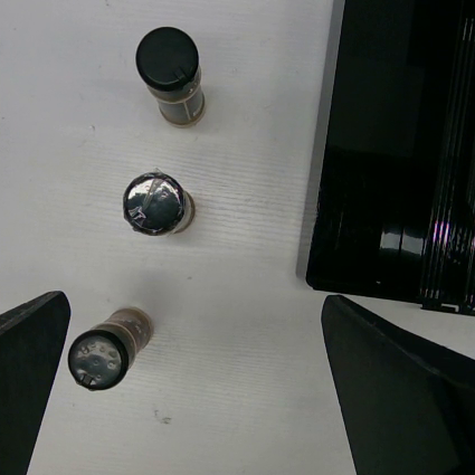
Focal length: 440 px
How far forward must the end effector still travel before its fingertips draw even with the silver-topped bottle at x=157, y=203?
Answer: That'd be 12.0 cm.
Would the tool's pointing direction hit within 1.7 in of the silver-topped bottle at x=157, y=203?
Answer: no
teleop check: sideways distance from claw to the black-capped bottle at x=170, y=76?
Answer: For the black-capped bottle at x=170, y=76: 2.2 cm to the left.
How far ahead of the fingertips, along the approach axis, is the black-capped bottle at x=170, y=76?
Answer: That'd be 18.2 cm.
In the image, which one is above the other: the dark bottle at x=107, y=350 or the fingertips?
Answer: In the image, the fingertips are above the dark bottle at x=107, y=350.
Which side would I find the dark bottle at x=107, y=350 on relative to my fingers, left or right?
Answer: Easy: left.
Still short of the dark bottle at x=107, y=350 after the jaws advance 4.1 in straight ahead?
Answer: no
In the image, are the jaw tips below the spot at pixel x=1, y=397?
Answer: No.
